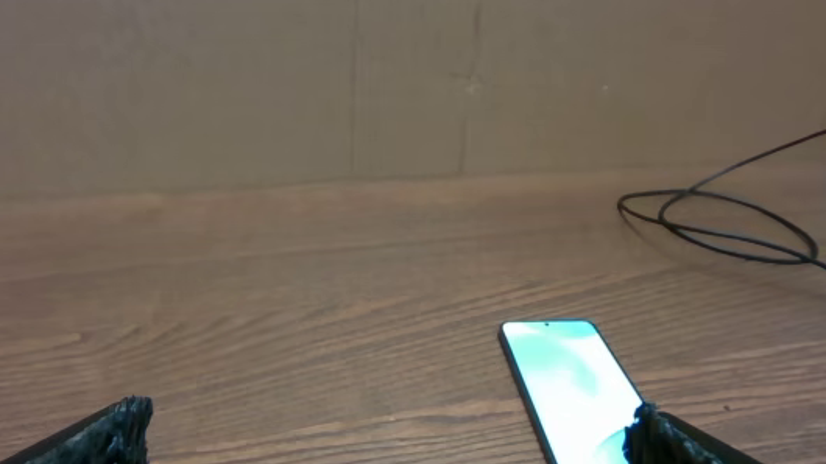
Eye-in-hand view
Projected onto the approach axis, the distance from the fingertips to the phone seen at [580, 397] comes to 179 millimeters.
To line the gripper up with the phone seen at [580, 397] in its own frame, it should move 117 millimeters right and 153 millimeters down.
